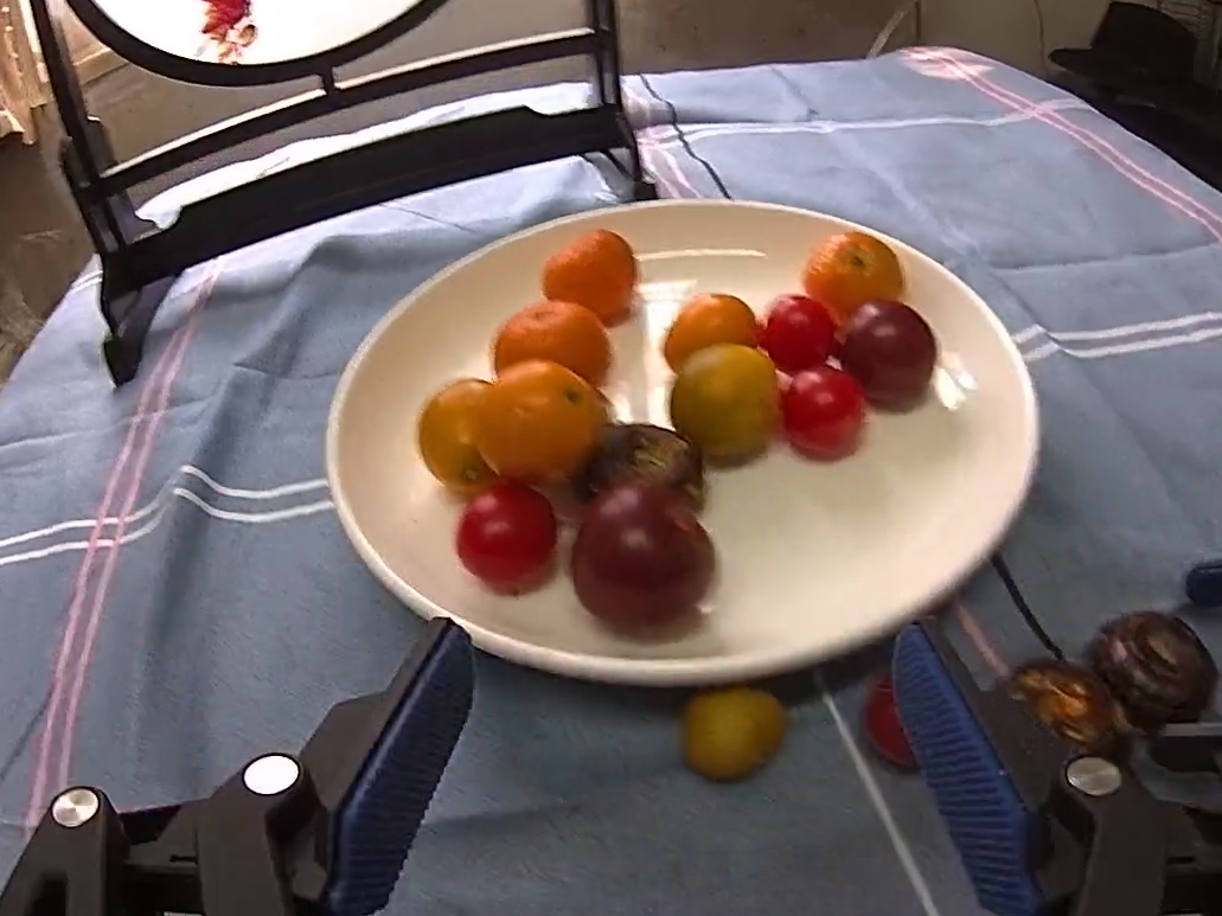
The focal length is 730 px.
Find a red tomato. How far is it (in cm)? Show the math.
Location: (504, 536)
Opposite edges: (485, 581), (531, 489)
Apparent size = √((531 − 485)² + (581 − 489)²) = 103 px
Real size ≈ 3.0 cm
Depth = focal length × real size / apparent size = 730 × 3.0 / 103 = 21.3 cm
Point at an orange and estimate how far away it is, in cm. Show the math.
Location: (550, 332)
Opposite edges: (497, 333), (611, 347)
Apparent size = √((611 − 497)² + (347 − 333)²) = 115 px
Real size ≈ 4.2 cm
Depth = focal length × real size / apparent size = 730 × 4.2 / 115 = 26.7 cm
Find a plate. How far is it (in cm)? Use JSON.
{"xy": [840, 552], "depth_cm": 22.5}
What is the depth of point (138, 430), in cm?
29.5
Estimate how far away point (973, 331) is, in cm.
27.1
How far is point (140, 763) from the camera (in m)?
0.164
